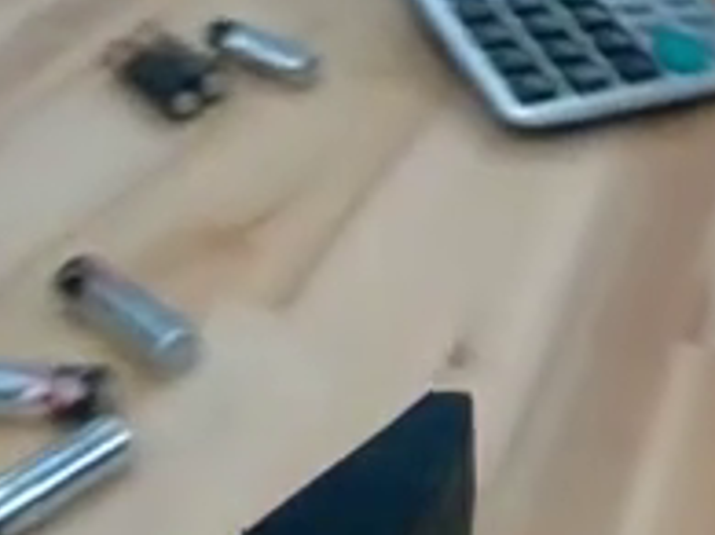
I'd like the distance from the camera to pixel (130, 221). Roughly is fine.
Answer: roughly 0.40m
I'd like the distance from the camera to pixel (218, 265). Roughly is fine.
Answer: roughly 0.38m
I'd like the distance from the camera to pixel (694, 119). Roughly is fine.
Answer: roughly 0.44m
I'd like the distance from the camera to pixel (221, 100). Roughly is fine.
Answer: roughly 0.46m
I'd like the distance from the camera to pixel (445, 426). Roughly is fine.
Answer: roughly 0.10m
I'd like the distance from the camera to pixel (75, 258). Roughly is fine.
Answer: roughly 0.38m
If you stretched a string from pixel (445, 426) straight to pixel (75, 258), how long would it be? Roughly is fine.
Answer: roughly 0.30m
